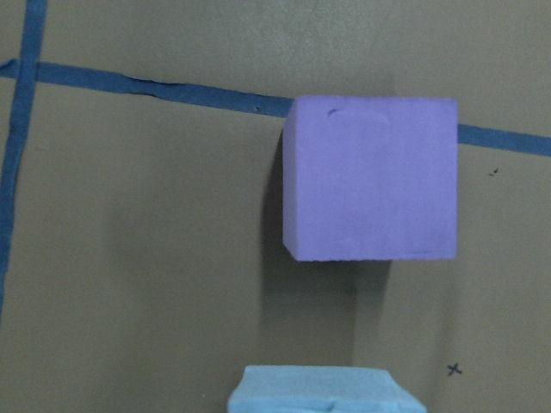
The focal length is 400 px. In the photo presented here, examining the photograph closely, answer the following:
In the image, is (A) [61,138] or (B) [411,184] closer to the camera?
(B) [411,184]

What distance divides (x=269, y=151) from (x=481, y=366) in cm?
16.1

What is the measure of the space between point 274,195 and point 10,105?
137 mm

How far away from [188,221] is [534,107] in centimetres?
19.4

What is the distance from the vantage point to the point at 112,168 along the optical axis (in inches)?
7.78

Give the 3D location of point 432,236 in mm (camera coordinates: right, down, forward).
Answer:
(58, 12, 148)

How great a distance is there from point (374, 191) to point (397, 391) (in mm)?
78

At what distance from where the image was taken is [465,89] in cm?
21.1

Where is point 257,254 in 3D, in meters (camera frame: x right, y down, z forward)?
(-0.009, 0.025, 0.203)

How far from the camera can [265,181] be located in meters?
0.20

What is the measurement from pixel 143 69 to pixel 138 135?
3.3 cm

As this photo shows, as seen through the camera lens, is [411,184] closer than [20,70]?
Yes

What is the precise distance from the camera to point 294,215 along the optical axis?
0.15 metres

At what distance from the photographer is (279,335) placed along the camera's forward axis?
0.20 metres

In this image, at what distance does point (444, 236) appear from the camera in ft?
0.49

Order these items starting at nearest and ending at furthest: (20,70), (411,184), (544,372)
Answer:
(411,184), (20,70), (544,372)

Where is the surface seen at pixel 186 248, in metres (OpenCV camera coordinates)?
(-0.045, 0.022, 0.200)

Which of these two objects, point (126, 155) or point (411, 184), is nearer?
point (411, 184)

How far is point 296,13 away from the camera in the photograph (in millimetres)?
204

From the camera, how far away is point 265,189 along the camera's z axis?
0.20 meters

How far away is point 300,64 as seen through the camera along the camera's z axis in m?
0.20

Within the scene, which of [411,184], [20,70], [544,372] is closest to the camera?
[411,184]

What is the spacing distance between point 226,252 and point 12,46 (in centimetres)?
14.6
